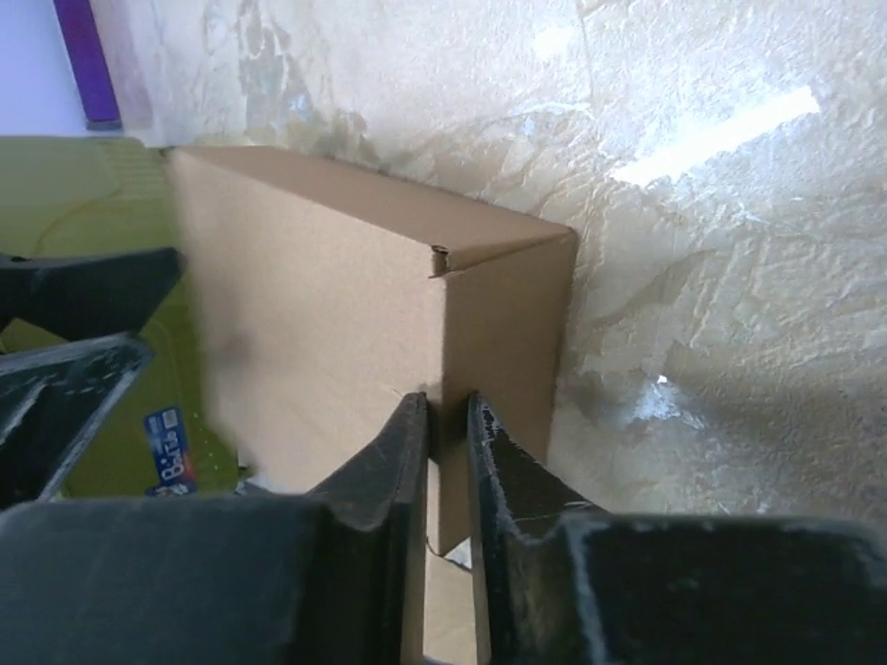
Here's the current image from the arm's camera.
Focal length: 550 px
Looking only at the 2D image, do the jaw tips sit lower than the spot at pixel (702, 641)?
No.

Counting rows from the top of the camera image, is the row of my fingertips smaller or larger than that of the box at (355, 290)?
The row number is larger for the fingertips.

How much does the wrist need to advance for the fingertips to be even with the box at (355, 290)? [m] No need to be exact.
0.03 m.

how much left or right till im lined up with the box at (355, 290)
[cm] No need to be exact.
About 3 cm to the left, I think.

